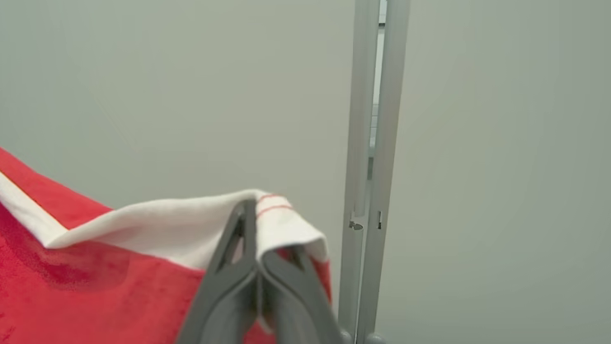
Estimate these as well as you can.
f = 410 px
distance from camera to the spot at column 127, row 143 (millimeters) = 765
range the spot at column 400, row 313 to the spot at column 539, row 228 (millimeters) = 259
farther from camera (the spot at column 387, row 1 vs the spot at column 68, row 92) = spot at column 68, row 92
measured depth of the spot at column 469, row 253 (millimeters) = 679
